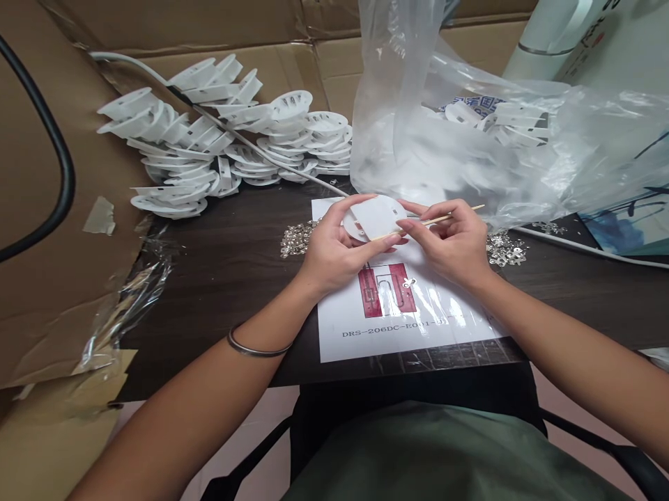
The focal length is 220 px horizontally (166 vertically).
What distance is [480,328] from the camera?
0.22 m

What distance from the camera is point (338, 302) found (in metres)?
0.27

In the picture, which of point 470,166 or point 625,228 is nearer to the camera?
point 625,228

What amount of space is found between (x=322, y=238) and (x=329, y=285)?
0.06 metres

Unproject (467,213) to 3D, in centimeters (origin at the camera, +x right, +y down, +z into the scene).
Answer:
(12.5, -4.6, 18.7)

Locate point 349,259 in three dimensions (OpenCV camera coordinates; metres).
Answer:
(0.015, 0.011, 0.206)

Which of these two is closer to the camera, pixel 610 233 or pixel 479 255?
pixel 479 255

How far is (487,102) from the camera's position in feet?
0.99

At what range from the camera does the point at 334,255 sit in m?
0.21

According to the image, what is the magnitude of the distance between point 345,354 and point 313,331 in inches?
1.86

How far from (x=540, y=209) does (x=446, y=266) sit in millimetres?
151

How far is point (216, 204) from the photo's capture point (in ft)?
1.32

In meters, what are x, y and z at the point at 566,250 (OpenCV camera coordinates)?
(0.309, 0.000, 0.240)

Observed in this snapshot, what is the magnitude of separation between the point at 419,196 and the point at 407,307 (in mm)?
217

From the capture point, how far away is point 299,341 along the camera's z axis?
0.26m

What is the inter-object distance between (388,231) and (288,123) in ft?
0.79

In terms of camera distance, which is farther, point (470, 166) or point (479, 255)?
point (470, 166)

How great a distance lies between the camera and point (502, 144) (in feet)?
0.94

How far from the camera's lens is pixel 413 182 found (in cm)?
31.6

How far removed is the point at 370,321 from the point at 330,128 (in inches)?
13.98

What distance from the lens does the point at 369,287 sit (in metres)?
0.27
